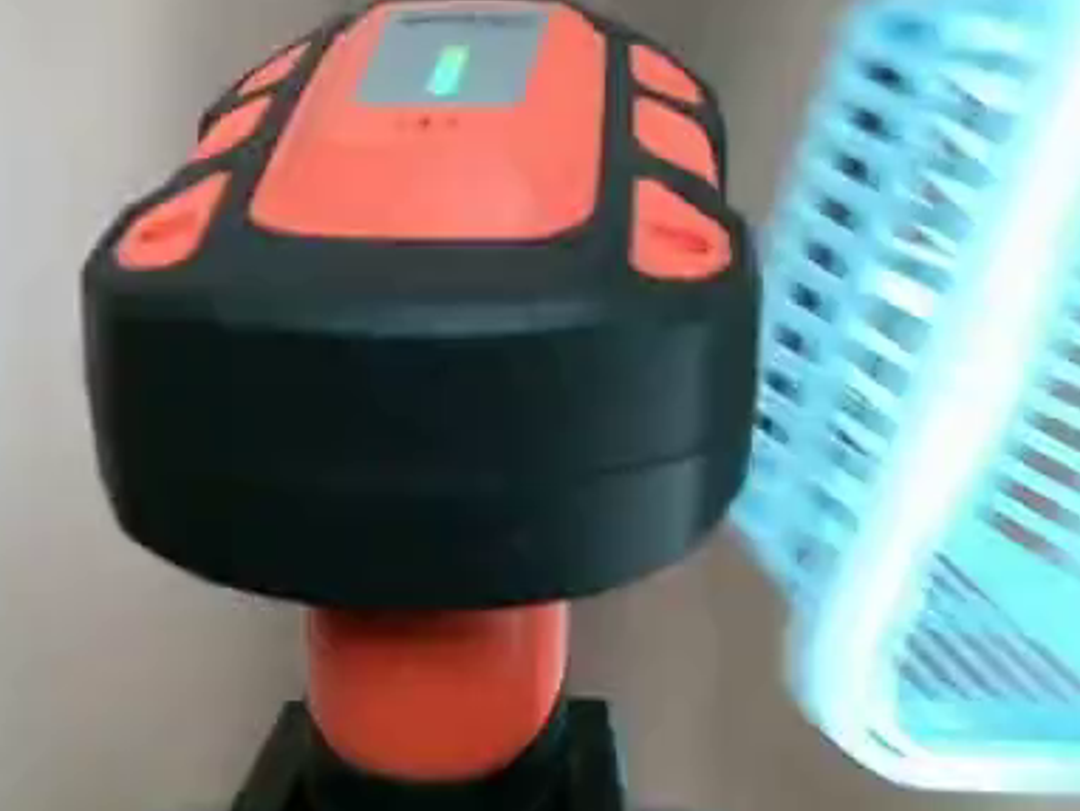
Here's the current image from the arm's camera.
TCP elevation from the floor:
33.0 centimetres
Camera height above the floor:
45.5 centimetres
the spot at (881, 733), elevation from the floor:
18.3 centimetres
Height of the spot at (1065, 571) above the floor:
8.5 centimetres
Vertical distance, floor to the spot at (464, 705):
36.0 centimetres
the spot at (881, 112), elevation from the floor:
6.3 centimetres
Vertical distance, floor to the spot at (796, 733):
0.0 centimetres
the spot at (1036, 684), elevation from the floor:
14.3 centimetres
